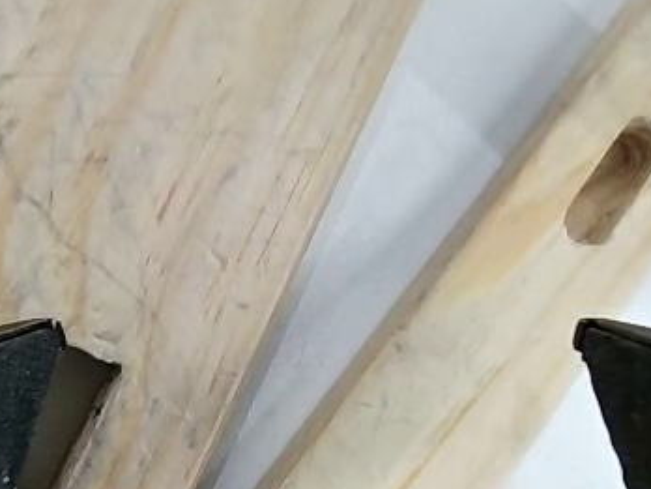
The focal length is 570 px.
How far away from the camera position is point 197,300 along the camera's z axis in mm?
109

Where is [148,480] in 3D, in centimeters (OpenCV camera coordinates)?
(-3.2, 4.3, 10.0)

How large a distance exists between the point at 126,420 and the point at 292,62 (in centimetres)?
7.9

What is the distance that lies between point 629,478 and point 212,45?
0.108m

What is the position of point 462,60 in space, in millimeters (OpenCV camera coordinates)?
(34, -44, 145)

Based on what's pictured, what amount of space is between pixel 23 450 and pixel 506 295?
9.1cm

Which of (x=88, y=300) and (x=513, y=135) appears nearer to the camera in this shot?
(x=88, y=300)

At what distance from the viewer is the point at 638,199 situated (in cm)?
12.5

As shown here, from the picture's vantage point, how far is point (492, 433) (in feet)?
0.364

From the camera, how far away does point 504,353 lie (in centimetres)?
11.4

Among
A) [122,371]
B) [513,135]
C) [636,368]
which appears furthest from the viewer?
[513,135]

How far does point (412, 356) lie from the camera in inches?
4.32

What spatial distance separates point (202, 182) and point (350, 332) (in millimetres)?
47

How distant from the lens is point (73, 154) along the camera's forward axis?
0.111m

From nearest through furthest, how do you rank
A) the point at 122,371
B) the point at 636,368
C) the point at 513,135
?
the point at 636,368 → the point at 122,371 → the point at 513,135

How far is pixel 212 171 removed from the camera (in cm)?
11.5

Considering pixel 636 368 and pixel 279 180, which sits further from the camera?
pixel 279 180

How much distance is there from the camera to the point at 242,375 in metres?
0.110

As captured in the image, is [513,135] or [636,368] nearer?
[636,368]

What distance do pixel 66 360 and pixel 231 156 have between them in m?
0.050

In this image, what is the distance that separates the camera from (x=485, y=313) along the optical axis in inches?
4.51

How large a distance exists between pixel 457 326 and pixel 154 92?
0.076m

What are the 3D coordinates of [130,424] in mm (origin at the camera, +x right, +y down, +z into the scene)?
(-36, 33, 101)
